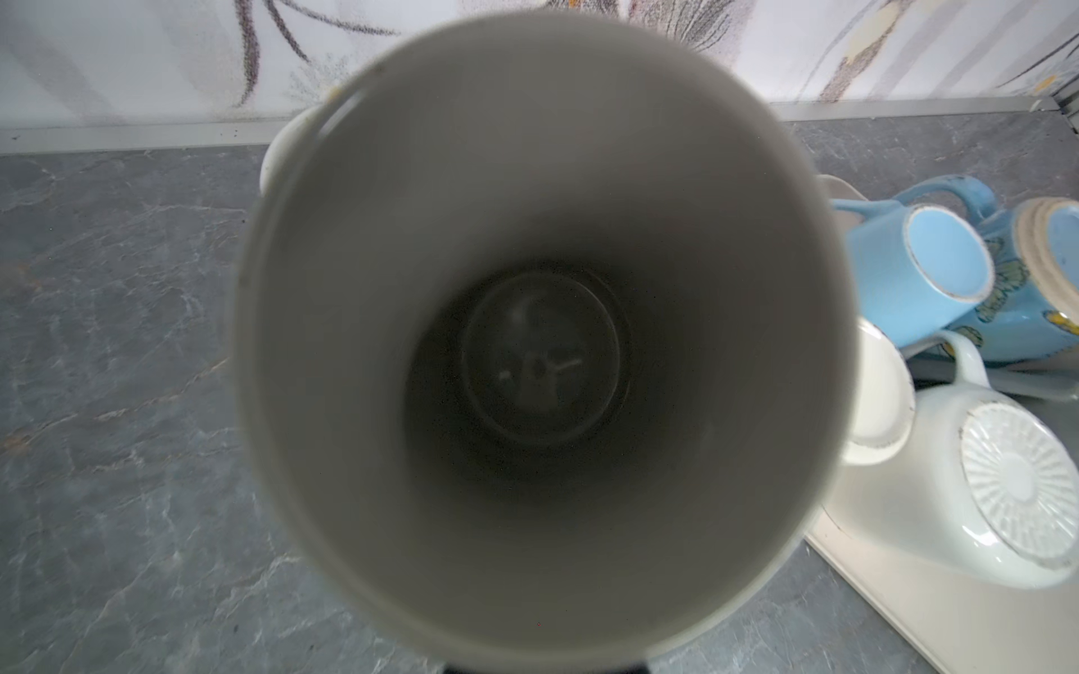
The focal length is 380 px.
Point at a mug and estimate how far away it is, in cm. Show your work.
Position in the image: (919, 256)
Edges: (903, 204), (938, 329)
Apparent size = sqrt((938 - 903)^2 + (329 - 204)^2) = 130 px
True size: about 6.7 cm
Distance = focal length * true size / apparent size = 380 * 6.7 / 130 = 19.6 cm
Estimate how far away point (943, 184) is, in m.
0.244
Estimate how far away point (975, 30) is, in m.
0.384
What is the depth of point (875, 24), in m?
0.353
